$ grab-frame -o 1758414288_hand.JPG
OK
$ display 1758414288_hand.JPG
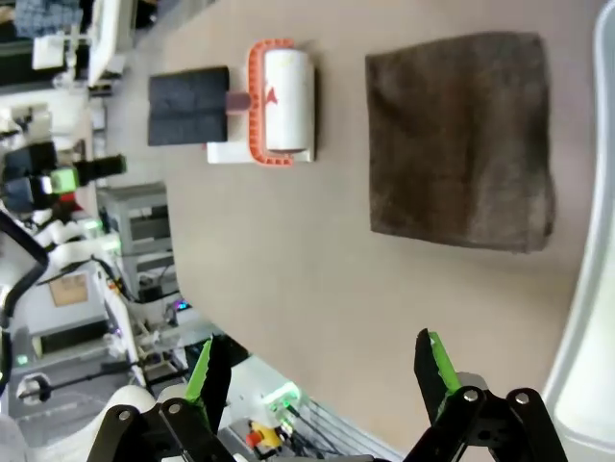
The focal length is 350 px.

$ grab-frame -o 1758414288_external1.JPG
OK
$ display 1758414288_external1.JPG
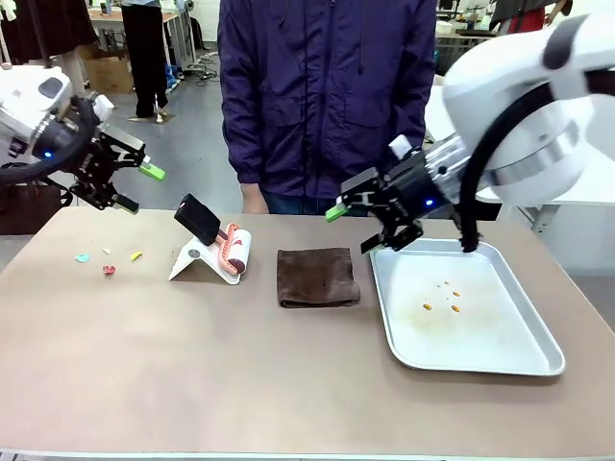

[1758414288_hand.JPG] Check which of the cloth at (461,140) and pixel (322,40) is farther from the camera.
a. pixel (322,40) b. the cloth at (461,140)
a

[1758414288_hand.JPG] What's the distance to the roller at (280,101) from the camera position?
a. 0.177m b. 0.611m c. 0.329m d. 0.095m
c

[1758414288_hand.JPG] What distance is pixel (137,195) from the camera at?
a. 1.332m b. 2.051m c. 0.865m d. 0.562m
b

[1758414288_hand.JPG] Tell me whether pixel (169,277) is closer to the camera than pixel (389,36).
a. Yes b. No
b

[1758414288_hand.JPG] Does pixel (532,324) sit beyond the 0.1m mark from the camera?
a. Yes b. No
a

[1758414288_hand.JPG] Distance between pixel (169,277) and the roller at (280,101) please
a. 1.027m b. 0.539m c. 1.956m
c

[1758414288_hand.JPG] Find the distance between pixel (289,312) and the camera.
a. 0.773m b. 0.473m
b

